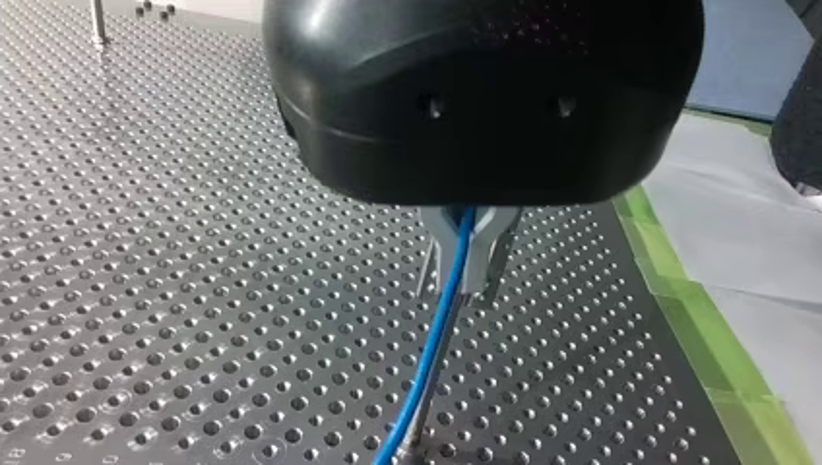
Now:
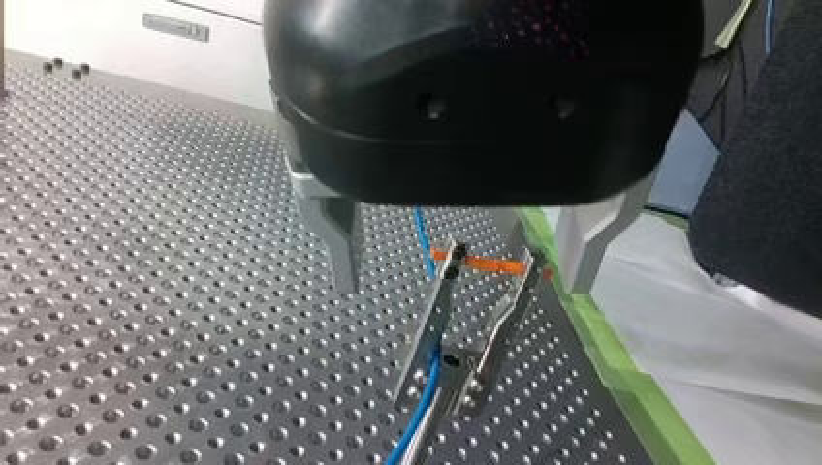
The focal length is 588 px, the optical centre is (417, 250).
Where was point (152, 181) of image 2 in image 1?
[235, 114]
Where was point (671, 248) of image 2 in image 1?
[752, 158]
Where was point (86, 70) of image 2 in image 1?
[172, 11]
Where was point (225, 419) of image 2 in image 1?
[301, 316]
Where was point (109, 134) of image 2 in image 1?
[196, 72]
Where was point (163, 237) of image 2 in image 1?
[247, 165]
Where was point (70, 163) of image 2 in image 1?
[165, 102]
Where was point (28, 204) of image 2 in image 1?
[133, 140]
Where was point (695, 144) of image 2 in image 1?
[791, 43]
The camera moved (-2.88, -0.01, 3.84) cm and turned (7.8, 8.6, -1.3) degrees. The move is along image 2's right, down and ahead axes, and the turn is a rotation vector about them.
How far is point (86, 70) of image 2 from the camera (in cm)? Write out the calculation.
In image 1: (172, 11)
Lens distortion: small
Without the rotation = (172, 11) rotated by (-7.8, -8.6, 1.3) degrees = (80, 79)
Disparity in y = 79 - 70 = 9 px, too small to triangulate
Depth ≈ 70.9 cm
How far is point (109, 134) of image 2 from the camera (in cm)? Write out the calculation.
In image 1: (196, 72)
Lens distortion: small
Without the rotation = (196, 72) rotated by (-7.8, -8.6, 1.3) degrees = (101, 141)
Disparity in x = 101 - 109 = -8 px, too small to triangulate
Depth ≈ 57.0 cm
